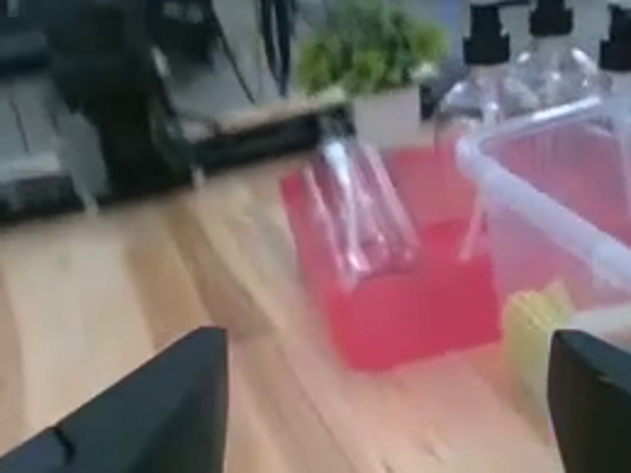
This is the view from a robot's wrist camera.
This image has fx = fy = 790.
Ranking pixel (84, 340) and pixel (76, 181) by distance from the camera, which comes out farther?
pixel (76, 181)

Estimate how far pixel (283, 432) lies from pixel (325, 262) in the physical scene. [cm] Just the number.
12

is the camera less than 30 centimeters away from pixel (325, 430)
No.

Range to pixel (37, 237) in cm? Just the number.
76

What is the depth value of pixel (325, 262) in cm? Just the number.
54

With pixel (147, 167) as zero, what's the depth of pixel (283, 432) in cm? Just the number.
-30

